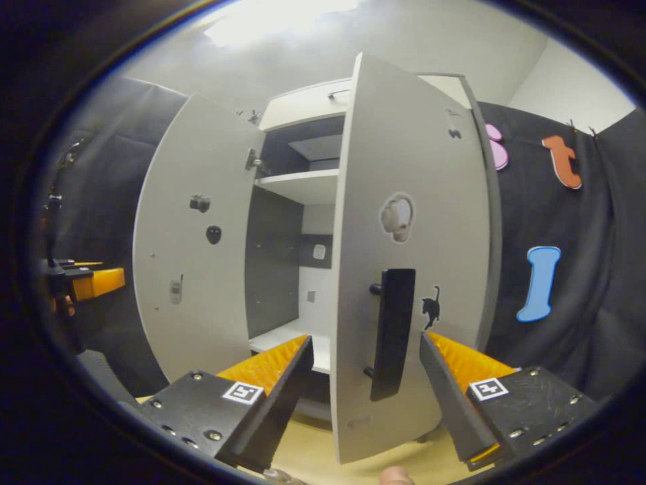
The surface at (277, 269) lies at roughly 61.1 cm from the camera.
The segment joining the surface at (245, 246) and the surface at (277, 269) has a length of 15.7 cm.
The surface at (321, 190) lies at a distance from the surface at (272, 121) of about 24.2 cm.
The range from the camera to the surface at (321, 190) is 53.2 cm.
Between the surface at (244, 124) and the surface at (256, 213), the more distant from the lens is the surface at (256, 213).
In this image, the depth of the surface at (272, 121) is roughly 44.5 cm.
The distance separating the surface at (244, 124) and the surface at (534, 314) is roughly 99.4 cm.
